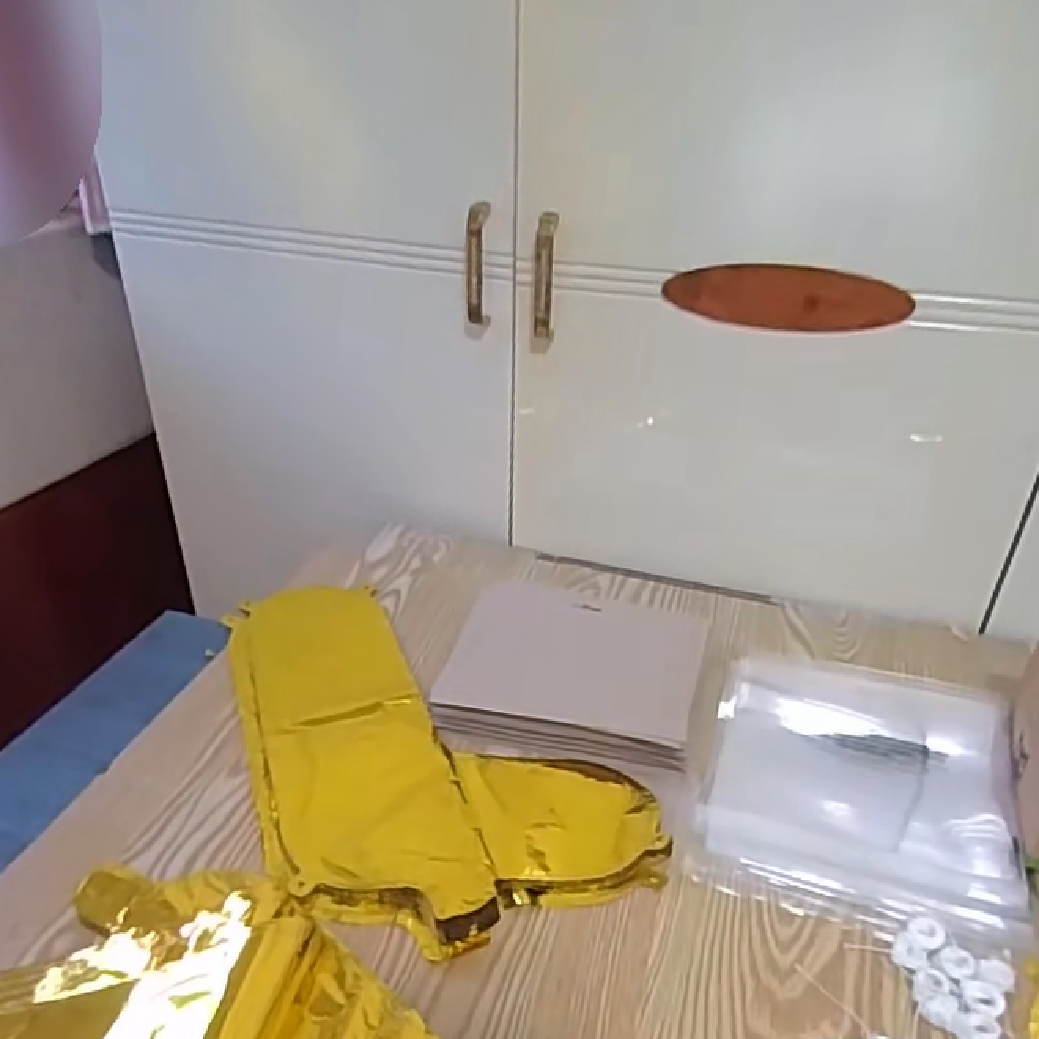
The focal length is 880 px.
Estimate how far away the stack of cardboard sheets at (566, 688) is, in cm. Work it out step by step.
Edge pixels: (448, 655), (693, 704)
Actual size ≈ 20.1 cm
Size in the image = √((693 − 448)² + (704 − 655)²) = 250 px
Depth = focal length × actual size ÷ size in the image = 880 × 20.1 ÷ 250 = 70.8 cm
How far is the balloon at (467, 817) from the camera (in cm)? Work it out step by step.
Edge pixels: (252, 603), (653, 885)
Actual size ≈ 36.9 cm
Size in the image = √((653 − 252)² + (885 − 603)²) = 490 px
Depth = focal length × actual size ÷ size in the image = 880 × 36.9 ÷ 490 = 66.3 cm
